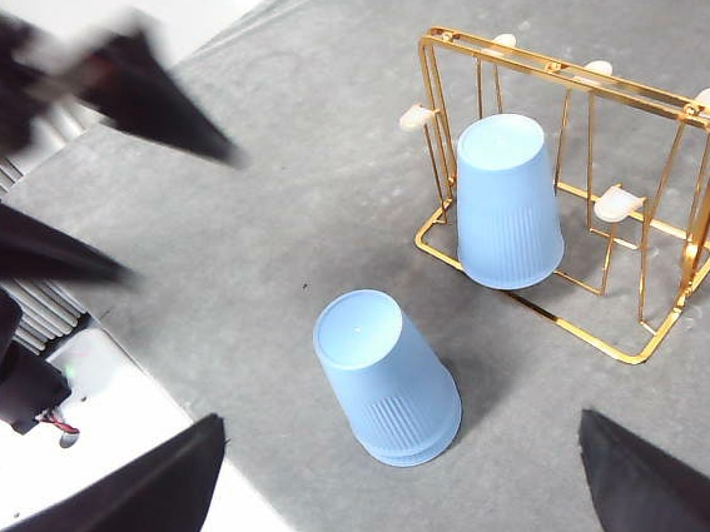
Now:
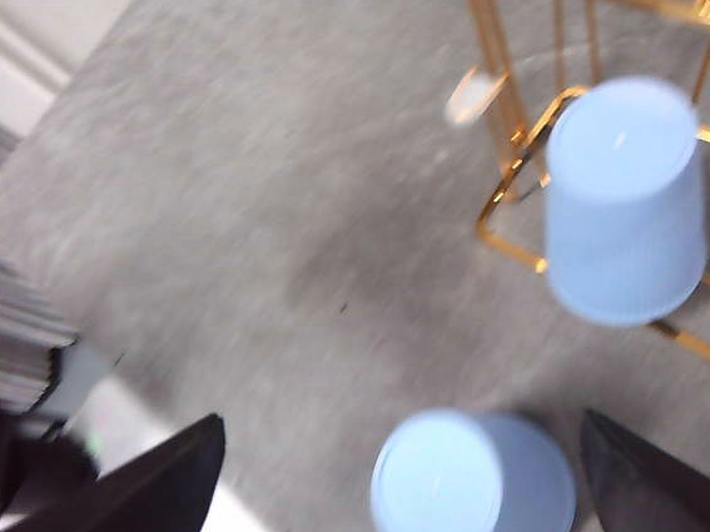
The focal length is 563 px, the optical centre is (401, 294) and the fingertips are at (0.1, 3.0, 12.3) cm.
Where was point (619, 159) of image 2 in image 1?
[498, 149]
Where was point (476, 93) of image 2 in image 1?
[418, 115]
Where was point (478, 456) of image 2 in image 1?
[391, 307]
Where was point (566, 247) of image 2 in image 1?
[469, 218]
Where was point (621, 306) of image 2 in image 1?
[501, 273]
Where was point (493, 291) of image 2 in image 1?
[421, 280]
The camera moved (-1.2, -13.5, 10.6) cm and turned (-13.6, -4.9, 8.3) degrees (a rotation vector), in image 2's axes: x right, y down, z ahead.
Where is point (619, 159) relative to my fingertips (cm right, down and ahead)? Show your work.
Same point in image 1: (498, 149)
Lens distortion: small
With the camera's turn undone = (498, 149) rotated by (13.6, 4.9, -8.3) degrees = (526, -28)
Parallax in y = -28 − 159 = -187 px
Pixels from centre = -28 − 294 = -322 px
Depth = (focal length × move down − pixels from centre × move ahead) / parallax = (563 × (-13.5) − (-322) × 10.6) / (-187) = (-7600.5 − (-3413.2)) / (-187) = -4187.3 / (-187) = 22.4 cm
Right of the camera = (x − centre x) × depth / focal length = (619 − 401) × 22.4 / 563 = 8.7 cm
Down from the camera = (y − centre y) × depth / focal length = (159 − 294) × 22.4 / 563 = -5.4 cm
Offset = (right, down, depth) − fingertips = (8.7, -5.4, 22.4) − (0.1, 3.0, 12.3) = (8.6, -8.4, 10.1) cm
Between the fingers? no
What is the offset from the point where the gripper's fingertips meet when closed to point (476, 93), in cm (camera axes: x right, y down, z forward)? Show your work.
Same point in image 1: (418, 115)
Lens distortion: small
With the camera's turn undone = (418, 115) rotated by (13.6, 4.9, -8.3) degrees = (432, -53)
Parallax in y = -53 − 93 = -146 px
Pixels from centre = -53 − 294 = -347 px
Depth = (focal length × move down − pixels from centre × move ahead) / parallax = (563 × (-13.5) − (-347) × 10.6) / (-146) = (-7600.5 − (-3678.2)) / (-146) = -3922.3 / (-146) = 26.9 cm
Right of the camera = (x − centre x) × depth / focal length = (476 − 401) × 26.9 / 563 = 3.6 cm
Down from the camera = (y − centre y) × depth / focal length = (93 − 294) × 26.9 / 563 = -9.6 cm
Offset = (right, down, depth) − fingertips = (3.6, -9.6, 26.9) − (0.1, 3.0, 12.3) = (3.5, -12.6, 14.6) cm
Between the fingers? no
